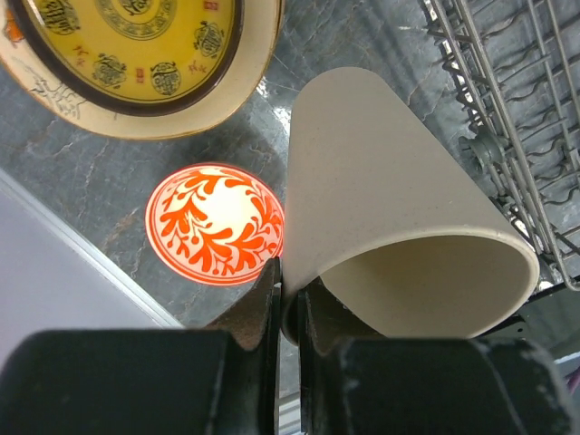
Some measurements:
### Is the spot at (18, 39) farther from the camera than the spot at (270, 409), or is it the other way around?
I think the spot at (18, 39).

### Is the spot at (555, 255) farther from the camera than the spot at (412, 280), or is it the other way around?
I think the spot at (555, 255).

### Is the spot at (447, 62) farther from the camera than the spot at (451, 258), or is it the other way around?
I think the spot at (447, 62).

